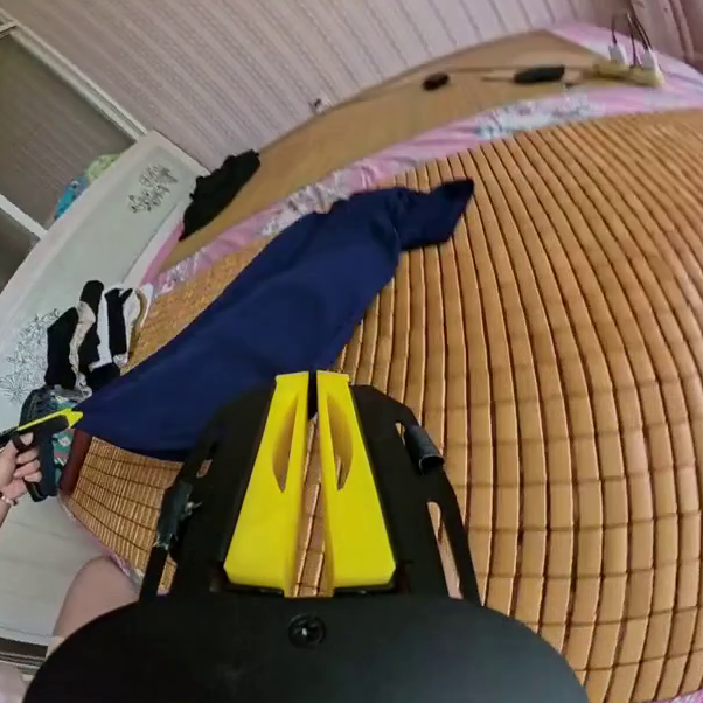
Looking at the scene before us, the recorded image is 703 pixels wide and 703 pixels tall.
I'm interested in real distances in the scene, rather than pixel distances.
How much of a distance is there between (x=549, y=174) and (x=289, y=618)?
591 millimetres

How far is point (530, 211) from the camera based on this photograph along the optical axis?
1.329 feet

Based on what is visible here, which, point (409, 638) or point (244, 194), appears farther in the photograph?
point (244, 194)

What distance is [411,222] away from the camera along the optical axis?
0.476 m

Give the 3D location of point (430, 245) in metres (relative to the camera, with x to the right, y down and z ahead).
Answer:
(0.117, -0.154, 0.464)

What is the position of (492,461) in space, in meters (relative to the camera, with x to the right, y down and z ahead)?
(0.128, 0.095, 0.270)

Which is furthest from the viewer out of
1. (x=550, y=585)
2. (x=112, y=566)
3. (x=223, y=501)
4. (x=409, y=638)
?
(x=112, y=566)

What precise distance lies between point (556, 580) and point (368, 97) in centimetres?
153.5

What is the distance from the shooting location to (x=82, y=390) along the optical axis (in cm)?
85.1

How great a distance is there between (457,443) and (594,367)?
0.498 ft

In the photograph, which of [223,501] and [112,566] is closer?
[223,501]

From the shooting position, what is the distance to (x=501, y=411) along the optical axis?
0.951ft

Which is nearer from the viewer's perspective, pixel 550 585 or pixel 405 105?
pixel 550 585

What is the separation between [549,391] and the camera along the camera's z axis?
27.7cm

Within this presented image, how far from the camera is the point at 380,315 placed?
1.439 feet

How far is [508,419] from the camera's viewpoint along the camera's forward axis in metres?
0.283

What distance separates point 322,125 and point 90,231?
1099 mm

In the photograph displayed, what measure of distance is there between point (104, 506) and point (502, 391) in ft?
2.614

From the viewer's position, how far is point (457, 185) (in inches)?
19.52

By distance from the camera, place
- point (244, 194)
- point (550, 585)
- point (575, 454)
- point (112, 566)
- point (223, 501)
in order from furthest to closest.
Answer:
point (244, 194) → point (112, 566) → point (575, 454) → point (550, 585) → point (223, 501)

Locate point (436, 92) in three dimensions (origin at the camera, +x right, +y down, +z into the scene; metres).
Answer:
(0.285, -0.797, 0.829)

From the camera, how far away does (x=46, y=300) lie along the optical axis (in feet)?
2.974

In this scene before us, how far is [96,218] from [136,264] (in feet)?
0.992
